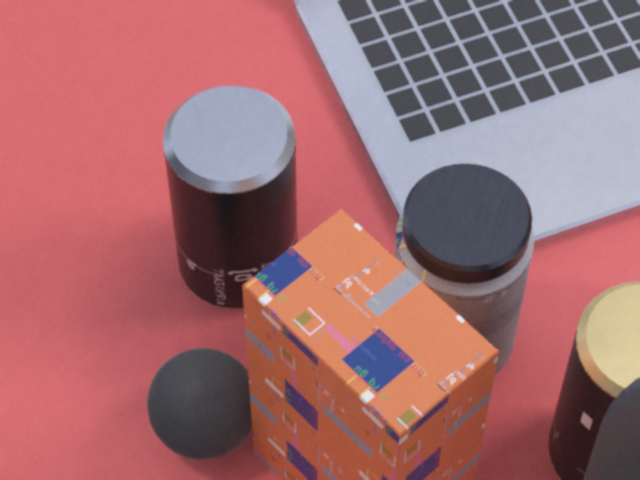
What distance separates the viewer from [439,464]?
0.785 m

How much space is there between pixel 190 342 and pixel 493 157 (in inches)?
8.01

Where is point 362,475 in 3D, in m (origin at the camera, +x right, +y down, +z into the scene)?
(0.019, 0.107, 0.783)

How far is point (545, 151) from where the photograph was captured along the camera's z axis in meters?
0.986

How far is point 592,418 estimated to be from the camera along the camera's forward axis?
0.813m

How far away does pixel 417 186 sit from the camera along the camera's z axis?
83.9 cm

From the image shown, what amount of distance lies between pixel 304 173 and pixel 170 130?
150 millimetres

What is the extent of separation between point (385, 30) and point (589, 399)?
12.41 inches

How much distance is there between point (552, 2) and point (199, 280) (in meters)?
0.288

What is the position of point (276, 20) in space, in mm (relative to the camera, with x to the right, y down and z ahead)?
(-26, -133, 1052)

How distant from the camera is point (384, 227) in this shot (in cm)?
97.2

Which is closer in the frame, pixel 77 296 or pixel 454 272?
pixel 454 272

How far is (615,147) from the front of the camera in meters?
0.987

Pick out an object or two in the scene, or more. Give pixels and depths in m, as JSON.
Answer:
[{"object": "box", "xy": [361, 366], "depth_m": 0.731}, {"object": "ball", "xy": [201, 404], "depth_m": 0.853}]

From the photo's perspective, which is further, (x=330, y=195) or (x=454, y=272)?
(x=330, y=195)

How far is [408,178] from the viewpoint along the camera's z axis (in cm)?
97.6

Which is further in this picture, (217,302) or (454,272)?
(217,302)

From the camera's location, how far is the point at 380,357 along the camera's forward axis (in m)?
0.734
